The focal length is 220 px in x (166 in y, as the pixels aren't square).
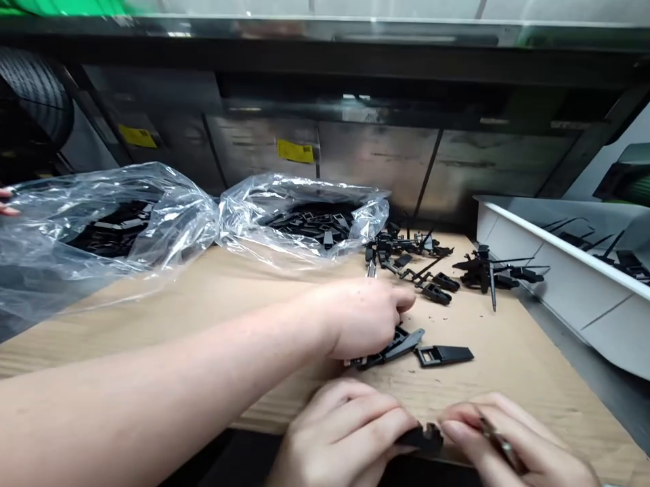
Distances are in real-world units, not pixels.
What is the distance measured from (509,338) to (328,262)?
0.253m

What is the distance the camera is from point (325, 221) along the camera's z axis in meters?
0.440

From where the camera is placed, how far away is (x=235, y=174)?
61.9 cm

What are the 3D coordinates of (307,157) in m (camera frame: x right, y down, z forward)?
(-0.038, -0.257, 0.495)

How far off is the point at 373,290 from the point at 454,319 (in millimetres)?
148

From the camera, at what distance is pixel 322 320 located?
156 mm

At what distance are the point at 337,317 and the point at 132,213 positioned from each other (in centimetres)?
50.9

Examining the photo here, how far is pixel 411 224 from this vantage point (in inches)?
22.65

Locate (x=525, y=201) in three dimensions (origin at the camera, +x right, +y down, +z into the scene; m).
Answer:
(0.442, -0.124, 0.414)

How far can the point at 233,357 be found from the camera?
0.115m

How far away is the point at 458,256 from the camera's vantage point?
1.222 ft

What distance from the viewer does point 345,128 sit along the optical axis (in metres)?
0.462

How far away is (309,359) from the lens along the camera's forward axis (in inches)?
5.60

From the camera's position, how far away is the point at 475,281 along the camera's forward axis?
301 millimetres

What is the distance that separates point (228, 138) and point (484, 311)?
27.63 inches

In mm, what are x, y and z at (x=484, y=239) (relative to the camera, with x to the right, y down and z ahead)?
(334, -11, 408)

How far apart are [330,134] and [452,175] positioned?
56.5 centimetres
